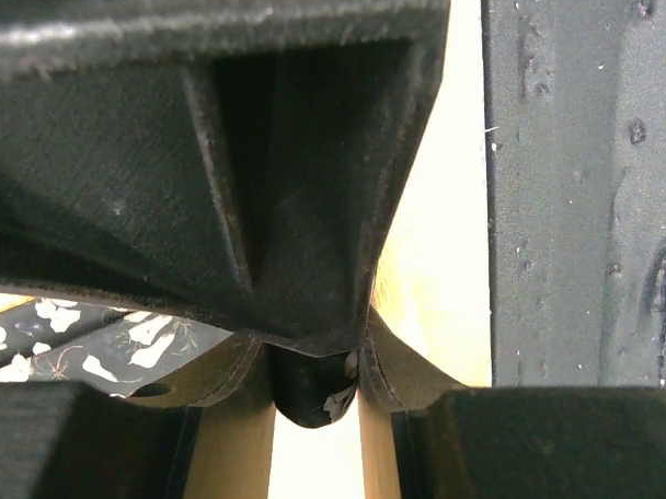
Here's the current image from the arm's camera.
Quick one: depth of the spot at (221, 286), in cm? I'd estimate 6.4 cm.
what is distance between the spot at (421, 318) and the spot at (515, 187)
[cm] They're about 5.6 cm apart.
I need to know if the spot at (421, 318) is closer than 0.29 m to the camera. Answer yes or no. Yes
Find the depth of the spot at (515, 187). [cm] Close to 13.9 cm.
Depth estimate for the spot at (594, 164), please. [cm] The depth is 13.6 cm.
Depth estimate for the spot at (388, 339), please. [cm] 10.3 cm, roughly.
